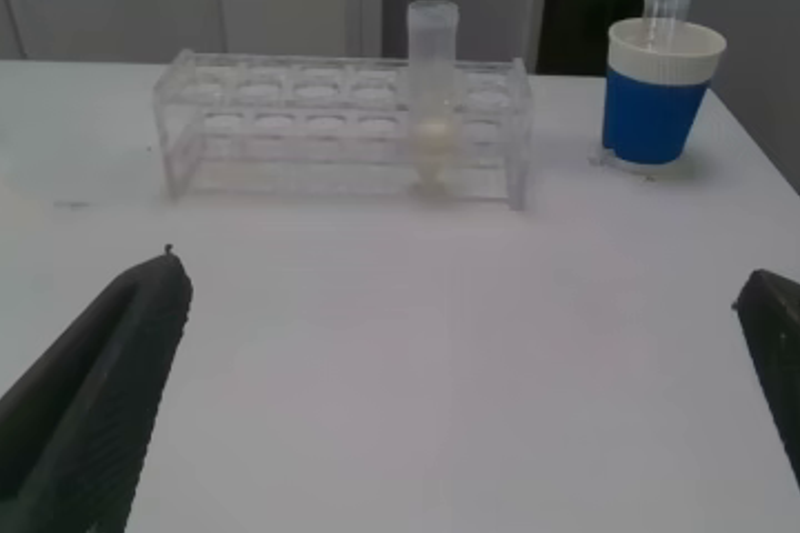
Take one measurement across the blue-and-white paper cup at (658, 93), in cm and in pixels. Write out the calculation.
Physical span ≈ 6.4 cm
Opposite edges: (608, 90), (703, 97)
Apparent span = √((703 - 608)² + (97 - 90)²) = 95 px
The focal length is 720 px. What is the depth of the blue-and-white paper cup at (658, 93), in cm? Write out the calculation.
Depth = focal length × physical span / apparent span = 720 × 6.4 / 95 = 48.5 cm
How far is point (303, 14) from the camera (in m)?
1.147
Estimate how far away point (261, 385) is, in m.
0.352
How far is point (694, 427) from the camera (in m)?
0.336
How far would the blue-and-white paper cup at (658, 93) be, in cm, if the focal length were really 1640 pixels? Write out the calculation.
Depth = focal length × physical span / apparent span = 1640 × 6.4 / 95 = 110.5 cm
